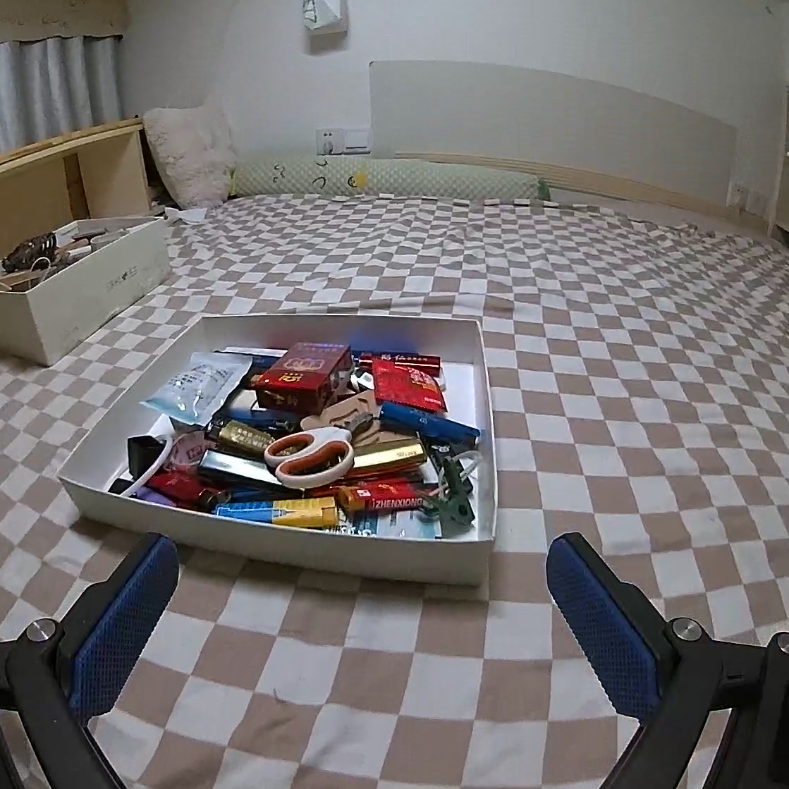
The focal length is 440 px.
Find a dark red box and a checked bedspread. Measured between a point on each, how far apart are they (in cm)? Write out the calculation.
Dark red box: pixel (302, 371), depth ≈ 35.2 cm
Checked bedspread: pixel (607, 419), depth ≈ 35.9 cm
Difference in the image plane ≈ 27.8 cm
Depth difference = 35.9 - 35.2 = 0.7 cm
Straight-line distance = √(difference in the image plane² + depth difference²) = √(27.8² + 0.7²) = 27.8 cm
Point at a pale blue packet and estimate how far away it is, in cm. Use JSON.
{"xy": [200, 388], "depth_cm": 35.3}
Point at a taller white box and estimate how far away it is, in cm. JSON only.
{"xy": [72, 320], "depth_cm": 50.7}
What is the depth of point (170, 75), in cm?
101.1
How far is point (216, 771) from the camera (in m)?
0.15
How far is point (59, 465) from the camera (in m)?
0.34
